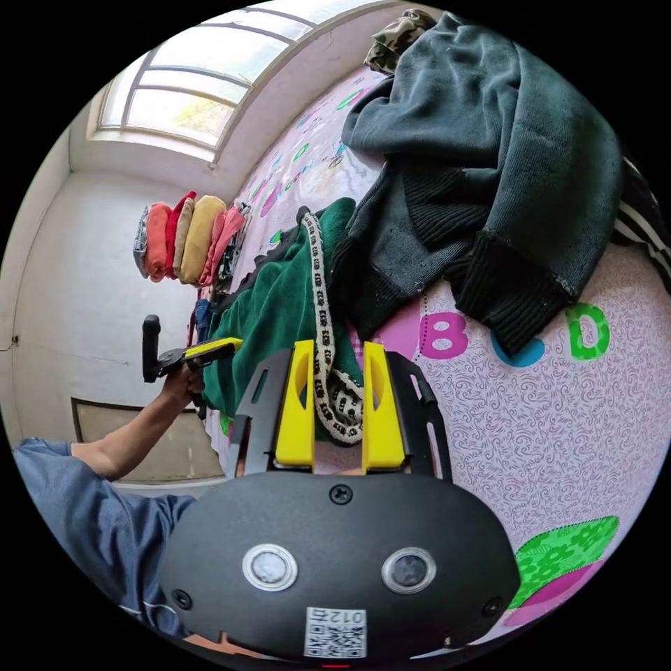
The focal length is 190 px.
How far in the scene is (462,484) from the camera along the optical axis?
13.5 centimetres

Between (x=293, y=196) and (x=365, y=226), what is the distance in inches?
17.39

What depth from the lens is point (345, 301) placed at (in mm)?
249

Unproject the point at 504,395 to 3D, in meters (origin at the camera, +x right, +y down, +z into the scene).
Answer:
(0.146, 0.046, 0.129)

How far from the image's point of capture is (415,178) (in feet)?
0.63

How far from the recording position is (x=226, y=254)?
2.659ft

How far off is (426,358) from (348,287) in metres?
0.13

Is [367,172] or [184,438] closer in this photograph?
[367,172]

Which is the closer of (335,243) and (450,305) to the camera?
(450,305)

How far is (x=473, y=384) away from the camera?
0.498 ft

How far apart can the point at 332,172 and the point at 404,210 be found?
0.30 metres

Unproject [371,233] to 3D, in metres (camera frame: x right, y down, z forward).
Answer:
(0.046, -0.147, 0.238)

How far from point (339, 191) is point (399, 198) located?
0.18 m

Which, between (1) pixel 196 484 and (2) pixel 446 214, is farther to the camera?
(1) pixel 196 484

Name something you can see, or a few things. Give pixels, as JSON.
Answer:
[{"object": "dark grey garment", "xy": [503, 140]}]

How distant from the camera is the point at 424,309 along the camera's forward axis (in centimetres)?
19.6

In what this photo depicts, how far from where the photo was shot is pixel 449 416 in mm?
161

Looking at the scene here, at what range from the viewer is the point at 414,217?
19.6cm
